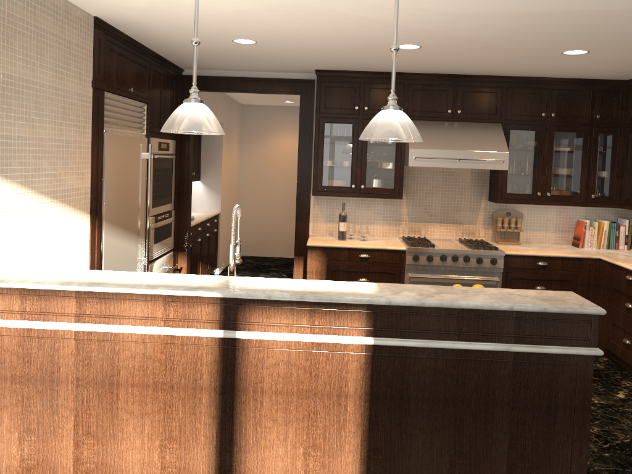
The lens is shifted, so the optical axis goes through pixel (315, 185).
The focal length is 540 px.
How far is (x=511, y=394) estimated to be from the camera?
8.08 ft

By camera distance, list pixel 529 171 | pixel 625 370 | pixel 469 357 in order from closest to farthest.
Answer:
pixel 469 357
pixel 625 370
pixel 529 171

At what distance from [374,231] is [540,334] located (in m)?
3.34

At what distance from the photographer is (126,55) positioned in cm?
420

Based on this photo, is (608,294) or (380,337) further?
(608,294)

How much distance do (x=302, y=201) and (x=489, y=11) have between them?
3094mm

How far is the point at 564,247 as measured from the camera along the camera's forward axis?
5.50 meters

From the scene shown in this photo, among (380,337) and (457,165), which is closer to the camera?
(380,337)

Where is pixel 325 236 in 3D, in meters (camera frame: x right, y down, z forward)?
(0.10, 0.53, 5.64)

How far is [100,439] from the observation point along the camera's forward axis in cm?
253

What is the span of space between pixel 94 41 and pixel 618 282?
4.65 meters

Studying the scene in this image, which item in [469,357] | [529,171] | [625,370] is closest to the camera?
[469,357]

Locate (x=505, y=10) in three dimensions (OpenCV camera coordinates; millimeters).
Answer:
(1083, -997, 3110)

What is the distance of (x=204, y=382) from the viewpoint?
2.50m

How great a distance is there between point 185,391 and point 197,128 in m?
1.22

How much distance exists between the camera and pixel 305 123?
5.72 metres

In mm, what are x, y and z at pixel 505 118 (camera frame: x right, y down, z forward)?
(1870, -663, 5368)

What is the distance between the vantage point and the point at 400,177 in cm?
543

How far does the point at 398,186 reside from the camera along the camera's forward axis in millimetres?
5430

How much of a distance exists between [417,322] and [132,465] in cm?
148

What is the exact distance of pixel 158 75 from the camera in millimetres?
5001

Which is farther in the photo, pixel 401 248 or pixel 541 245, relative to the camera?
pixel 541 245

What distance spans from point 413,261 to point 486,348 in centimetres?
267
